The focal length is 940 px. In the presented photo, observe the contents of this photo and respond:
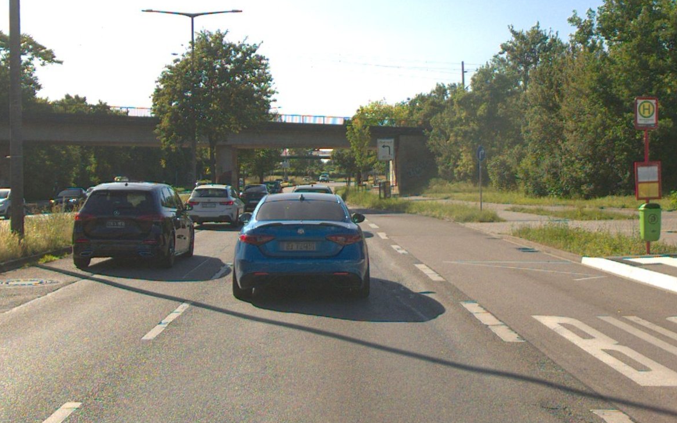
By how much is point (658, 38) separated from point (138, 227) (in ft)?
99.0

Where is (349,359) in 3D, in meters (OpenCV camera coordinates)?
(0.10, 1.27, 8.51)

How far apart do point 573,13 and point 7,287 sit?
109 feet

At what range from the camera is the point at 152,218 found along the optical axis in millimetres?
16256

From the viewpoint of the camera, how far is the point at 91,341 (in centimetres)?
953

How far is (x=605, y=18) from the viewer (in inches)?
1681

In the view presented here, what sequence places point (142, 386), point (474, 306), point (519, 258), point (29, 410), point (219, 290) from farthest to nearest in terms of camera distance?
1. point (519, 258)
2. point (219, 290)
3. point (474, 306)
4. point (142, 386)
5. point (29, 410)

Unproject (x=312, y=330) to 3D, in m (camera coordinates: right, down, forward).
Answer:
(-0.28, 1.24, 10.30)

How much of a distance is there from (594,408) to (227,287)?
8.62m

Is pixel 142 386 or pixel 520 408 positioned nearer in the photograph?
pixel 520 408

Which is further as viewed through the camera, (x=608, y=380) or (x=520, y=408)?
(x=608, y=380)

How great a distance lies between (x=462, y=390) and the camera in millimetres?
7306

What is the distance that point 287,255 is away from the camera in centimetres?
1179

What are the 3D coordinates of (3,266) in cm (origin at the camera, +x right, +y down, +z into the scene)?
(-593, 93, 1668)

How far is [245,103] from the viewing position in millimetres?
60309

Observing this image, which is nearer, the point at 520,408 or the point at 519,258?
the point at 520,408

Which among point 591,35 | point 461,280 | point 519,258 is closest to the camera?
point 461,280

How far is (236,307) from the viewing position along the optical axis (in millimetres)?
12354

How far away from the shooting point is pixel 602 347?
931 cm

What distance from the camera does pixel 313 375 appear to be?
305 inches

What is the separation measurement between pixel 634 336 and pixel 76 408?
6015 mm

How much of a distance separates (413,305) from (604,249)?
8560mm

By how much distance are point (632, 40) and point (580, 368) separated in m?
36.5
